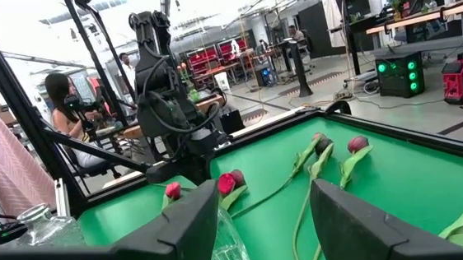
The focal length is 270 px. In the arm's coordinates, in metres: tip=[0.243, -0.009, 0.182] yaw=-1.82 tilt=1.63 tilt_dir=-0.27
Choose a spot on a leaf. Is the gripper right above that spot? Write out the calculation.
Leaf: pixel (459, 226)
Spot straight below the gripper: below the image
Error right in the image ~ 0.175 m
Error up in the image ~ 0.146 m
Image right, in the arm's axes = (cos(yaw), sin(yaw)) = (cos(-1.82), sin(-1.82)) = (-0.247, -0.969)
Image up, in the arm's axes = (-sin(yaw), cos(yaw)) = (0.969, -0.247)
Move = error right * image right + error up * image up = 0.175 * (-0.247, -0.969) + 0.146 * (0.969, -0.247) = (0.098, -0.206) m
Target = tip + move = (0.243, -0.009) + (0.098, -0.206) = (0.341, -0.215) m
Distance to move = sqrt(0.098**2 + (-0.206)**2) = 0.228 m
Lined up (within 0.02 m)? 0.228 >= 0.02, so no
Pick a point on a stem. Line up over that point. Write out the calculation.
Stem: pixel (315, 259)
Spot straight below the gripper: below the image
Error right in the image ~ 0.022 m
Error up in the image ~ 0.162 m
Image right, in the arm's axes = (cos(yaw), sin(yaw)) = (cos(-1.82), sin(-1.82)) = (-0.247, -0.969)
Image up, in the arm's axes = (-sin(yaw), cos(yaw)) = (0.969, -0.247)
Move = error right * image right + error up * image up = 0.022 * (-0.247, -0.969) + 0.162 * (0.969, -0.247) = (0.152, -0.061) m
Target = tip + move = (0.243, -0.009) + (0.152, -0.061) = (0.395, -0.070) m
Distance to move = sqrt(0.152**2 + (-0.061)**2) = 0.164 m
Already lined up (within 0.02 m)? 0.164 >= 0.02, so no
